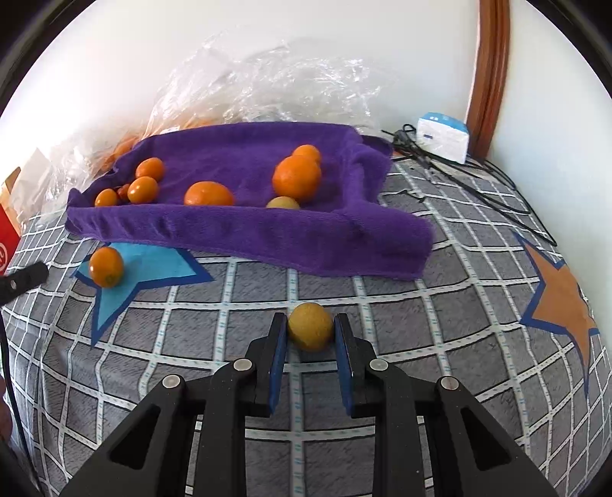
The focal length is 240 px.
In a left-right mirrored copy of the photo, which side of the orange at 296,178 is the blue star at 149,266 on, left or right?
Right
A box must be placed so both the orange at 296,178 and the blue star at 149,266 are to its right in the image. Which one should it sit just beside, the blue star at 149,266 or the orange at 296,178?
The blue star
